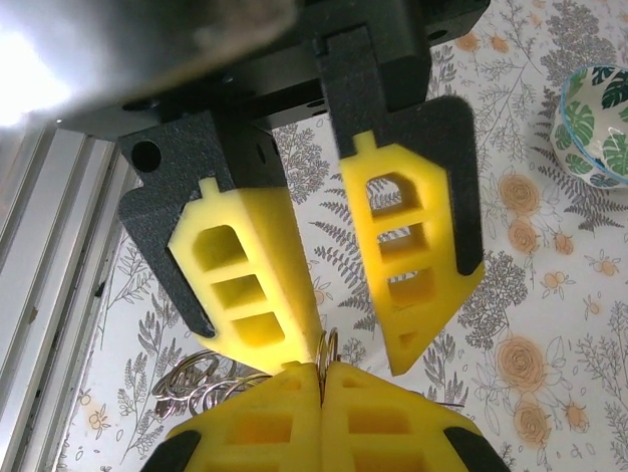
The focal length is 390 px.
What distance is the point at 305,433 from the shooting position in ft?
0.20

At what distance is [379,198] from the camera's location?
325mm

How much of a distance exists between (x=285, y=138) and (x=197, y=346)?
0.18m

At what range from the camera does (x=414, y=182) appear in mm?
79

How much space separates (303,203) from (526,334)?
0.20m

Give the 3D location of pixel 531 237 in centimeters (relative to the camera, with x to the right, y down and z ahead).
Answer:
(18.9, 0.1, 33.7)

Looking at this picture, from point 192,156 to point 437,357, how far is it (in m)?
0.26

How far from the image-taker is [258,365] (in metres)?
0.10

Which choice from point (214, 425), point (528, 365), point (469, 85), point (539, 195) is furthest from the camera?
point (469, 85)

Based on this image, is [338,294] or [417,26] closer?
[417,26]

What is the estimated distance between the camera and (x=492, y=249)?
1.072 feet

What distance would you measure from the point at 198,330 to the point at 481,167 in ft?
1.07

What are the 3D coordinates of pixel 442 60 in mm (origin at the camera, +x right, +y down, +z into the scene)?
(129, -175, 388)

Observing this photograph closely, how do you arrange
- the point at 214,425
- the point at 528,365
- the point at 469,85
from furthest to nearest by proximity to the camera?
1. the point at 469,85
2. the point at 528,365
3. the point at 214,425

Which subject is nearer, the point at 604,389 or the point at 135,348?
the point at 135,348

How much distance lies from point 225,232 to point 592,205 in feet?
1.27

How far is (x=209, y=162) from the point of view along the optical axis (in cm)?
7.9

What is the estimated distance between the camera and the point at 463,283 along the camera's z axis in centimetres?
9.0

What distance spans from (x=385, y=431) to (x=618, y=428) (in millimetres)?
330

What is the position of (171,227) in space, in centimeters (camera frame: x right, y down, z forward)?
(-3.0, -0.2, 8.4)

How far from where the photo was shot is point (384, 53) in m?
0.07

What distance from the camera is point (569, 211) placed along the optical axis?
0.35 meters

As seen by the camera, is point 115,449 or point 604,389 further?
point 604,389
